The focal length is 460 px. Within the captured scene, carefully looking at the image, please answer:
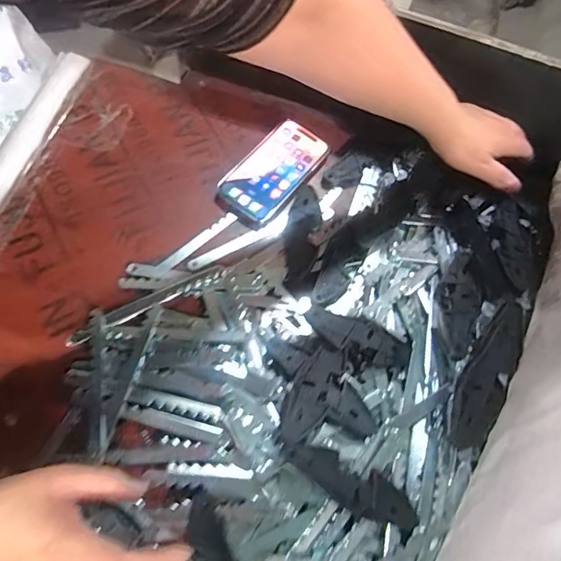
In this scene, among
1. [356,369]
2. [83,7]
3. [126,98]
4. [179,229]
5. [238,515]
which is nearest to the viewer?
[83,7]

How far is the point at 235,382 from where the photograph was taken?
430 mm

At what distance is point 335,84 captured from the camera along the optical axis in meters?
0.37

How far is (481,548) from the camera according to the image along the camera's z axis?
1.064 ft

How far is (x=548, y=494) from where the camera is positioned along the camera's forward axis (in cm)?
31.6

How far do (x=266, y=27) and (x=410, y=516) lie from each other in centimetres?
39.1

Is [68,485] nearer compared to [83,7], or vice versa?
[83,7]

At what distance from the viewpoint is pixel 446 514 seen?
0.41m

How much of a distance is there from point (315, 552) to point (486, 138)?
420mm

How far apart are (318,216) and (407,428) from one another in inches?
9.66

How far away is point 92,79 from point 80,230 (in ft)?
0.70

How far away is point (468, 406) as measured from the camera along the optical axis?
0.42m

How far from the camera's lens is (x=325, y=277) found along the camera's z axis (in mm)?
487

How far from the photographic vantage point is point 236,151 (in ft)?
1.83

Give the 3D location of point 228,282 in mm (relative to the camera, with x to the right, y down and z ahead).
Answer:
(-56, 2, 488)

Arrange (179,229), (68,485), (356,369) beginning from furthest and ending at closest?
(179,229) → (356,369) → (68,485)

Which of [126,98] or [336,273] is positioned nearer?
[336,273]

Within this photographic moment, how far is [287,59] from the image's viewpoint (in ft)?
1.10

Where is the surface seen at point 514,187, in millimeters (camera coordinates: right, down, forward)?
(252, -100, 493)

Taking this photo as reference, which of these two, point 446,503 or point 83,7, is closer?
point 83,7

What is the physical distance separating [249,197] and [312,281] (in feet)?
0.41

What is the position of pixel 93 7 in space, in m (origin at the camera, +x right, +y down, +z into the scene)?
(-0.094, -0.137, 0.229)

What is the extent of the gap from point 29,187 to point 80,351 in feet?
0.66
